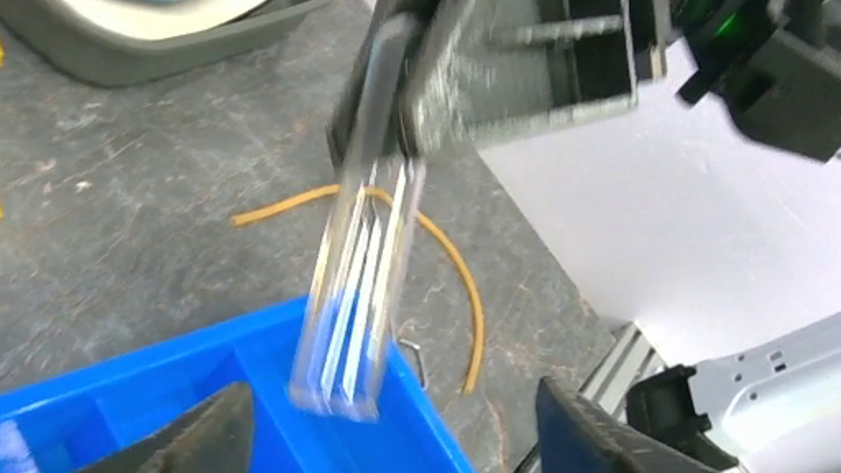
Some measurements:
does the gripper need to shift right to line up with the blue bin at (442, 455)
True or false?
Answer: True.
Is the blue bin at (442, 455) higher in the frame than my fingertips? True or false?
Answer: False.
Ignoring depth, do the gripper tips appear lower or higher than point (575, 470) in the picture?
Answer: Higher.
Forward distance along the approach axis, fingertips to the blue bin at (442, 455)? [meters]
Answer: 0.107 m.
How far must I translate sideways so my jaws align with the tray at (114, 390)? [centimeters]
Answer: Left 13.1 cm.
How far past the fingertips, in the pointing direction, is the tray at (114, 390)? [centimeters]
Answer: 8.2 cm.
